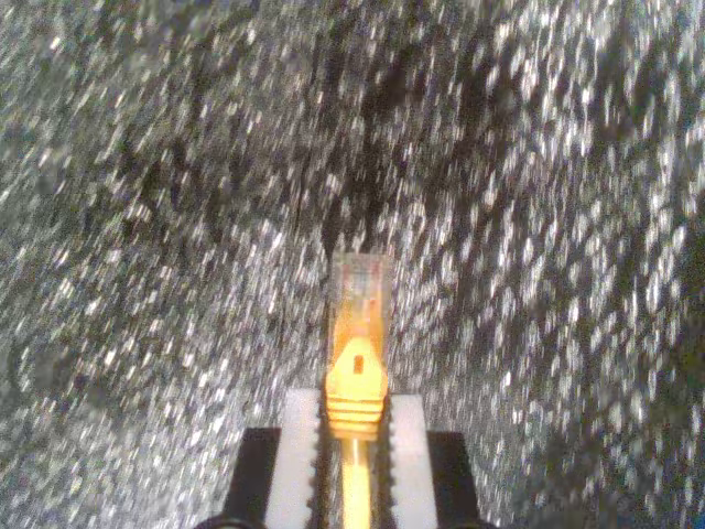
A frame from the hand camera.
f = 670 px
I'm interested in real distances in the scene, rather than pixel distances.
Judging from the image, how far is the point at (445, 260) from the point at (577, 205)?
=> roughly 4.8 cm
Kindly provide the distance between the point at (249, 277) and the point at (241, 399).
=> roughly 4.9 cm
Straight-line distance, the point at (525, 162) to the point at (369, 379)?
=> roughly 11.9 cm
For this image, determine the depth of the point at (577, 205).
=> roughly 22.6 cm
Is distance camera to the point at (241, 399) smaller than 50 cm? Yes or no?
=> yes
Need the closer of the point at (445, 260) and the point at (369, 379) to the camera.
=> the point at (369, 379)
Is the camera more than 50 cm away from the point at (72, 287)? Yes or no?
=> no
